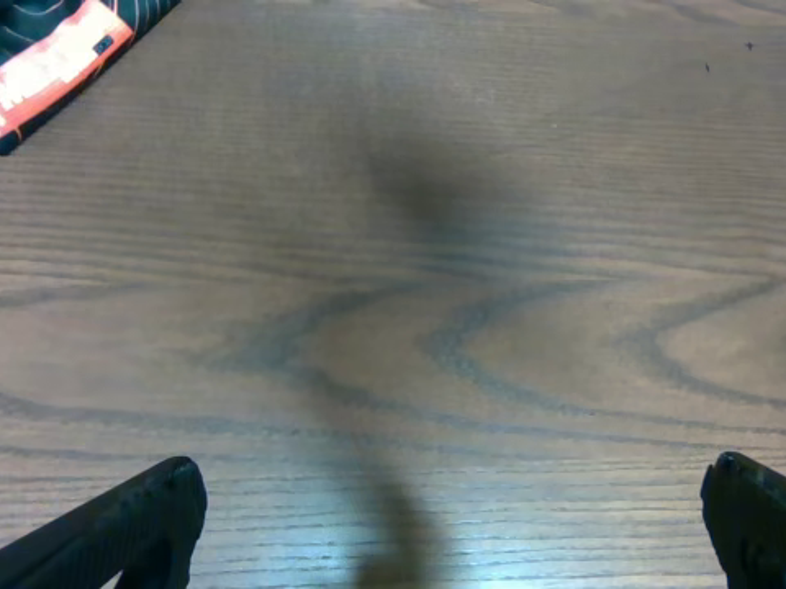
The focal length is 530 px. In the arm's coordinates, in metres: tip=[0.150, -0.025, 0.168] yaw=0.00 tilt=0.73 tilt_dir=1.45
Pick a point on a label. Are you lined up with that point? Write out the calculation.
Label: pixel (23, 87)
Where the gripper would land if it went straight down: (413, 454)
Gap right in the image ~ -0.210 m
Gap up in the image ~ 0.183 m
Image right, in the arm's axes = (cos(yaw), sin(yaw)) = (cos(0.00), sin(0.00)) = (1.000, 0.000)
Image up, in the arm's axes = (-sin(yaw), cos(yaw)) = (0.000, 1.000)
Move = gap right * image right + gap up * image up = -0.210 * (1.000, 0.000) + 0.183 * (0.000, 1.000) = (-0.210, 0.183) m
Goal = tip + move = (0.150, -0.025) + (-0.210, 0.183) = (-0.060, 0.158) m
Distance to move = sqrt((-0.210)**2 + 0.183**2) = 0.279 m
Lined up (within 0.02 m)? 0.279 >= 0.02, so no
